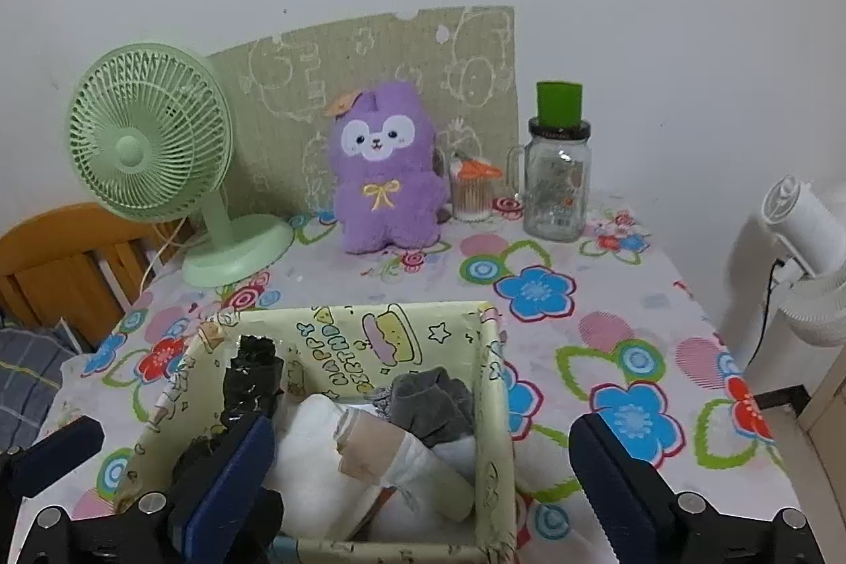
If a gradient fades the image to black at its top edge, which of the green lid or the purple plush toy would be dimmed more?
the green lid
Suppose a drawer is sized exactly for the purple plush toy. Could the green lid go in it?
yes
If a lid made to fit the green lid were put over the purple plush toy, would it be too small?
yes
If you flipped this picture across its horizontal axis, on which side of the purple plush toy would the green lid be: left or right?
right
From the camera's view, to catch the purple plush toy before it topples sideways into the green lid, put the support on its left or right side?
right
